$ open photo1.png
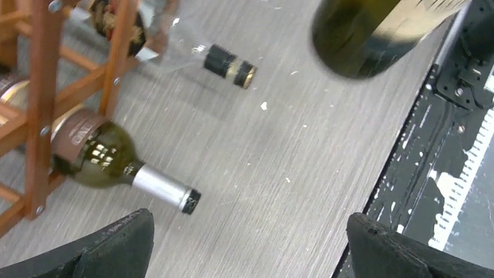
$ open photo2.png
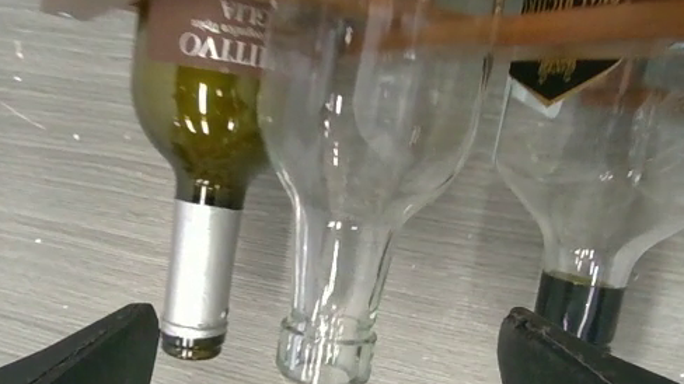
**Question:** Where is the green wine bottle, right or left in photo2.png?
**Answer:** left

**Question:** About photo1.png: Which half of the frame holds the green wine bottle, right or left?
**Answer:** right

